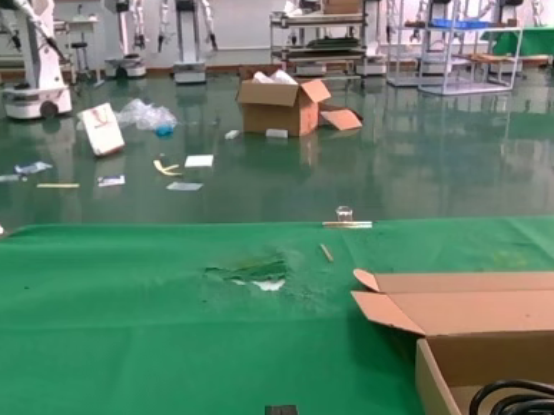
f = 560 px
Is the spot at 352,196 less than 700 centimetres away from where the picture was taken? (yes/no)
Yes.
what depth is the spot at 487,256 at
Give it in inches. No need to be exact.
29 inches.
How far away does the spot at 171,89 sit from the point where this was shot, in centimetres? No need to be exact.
556 centimetres.
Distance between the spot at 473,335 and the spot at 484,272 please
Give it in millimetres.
202 millimetres.
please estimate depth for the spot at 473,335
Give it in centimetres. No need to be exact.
46 centimetres.
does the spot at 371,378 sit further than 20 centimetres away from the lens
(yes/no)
Yes.
